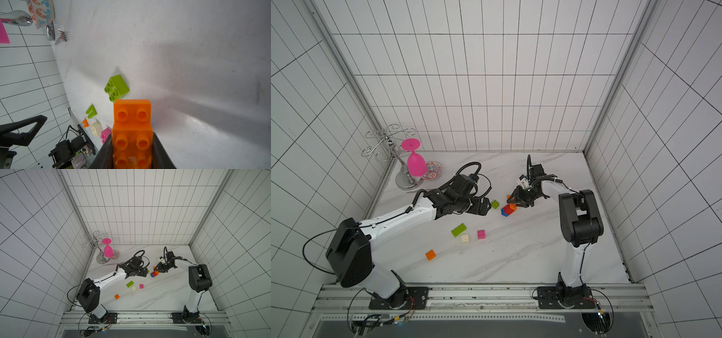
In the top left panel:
- At what distance from the camera does the orange brick seen at x=132, y=117 appear?
Options: 37.7 centimetres | 8.4 centimetres | 4.0 centimetres | 17.8 centimetres
- 8.4 centimetres
- How distant is the spot at pixel x=126, y=73 from the orange brick seen at x=132, y=117?
Options: 7.7 centimetres | 3.5 centimetres
- 7.7 centimetres
- How long would a straight line from the spot at pixel x=25, y=24 to the spot at pixel x=93, y=45 be?
Options: 46.6 centimetres | 93.6 centimetres | 66.1 centimetres | 32.9 centimetres
- 32.9 centimetres
- I'd like the distance from the camera to the spot at pixel x=126, y=73.
Options: 25.1 centimetres | 42.9 centimetres | 14.7 centimetres | 8.6 centimetres
- 14.7 centimetres
- depth from camera for the spot at pixel x=180, y=79
Options: 19.8 centimetres | 9.4 centimetres
- 9.4 centimetres
- From where this photo was taken, how far away is the spot at pixel x=73, y=151?
Options: 19.7 centimetres | 29.4 centimetres | 43.8 centimetres | 13.2 centimetres
- 43.8 centimetres
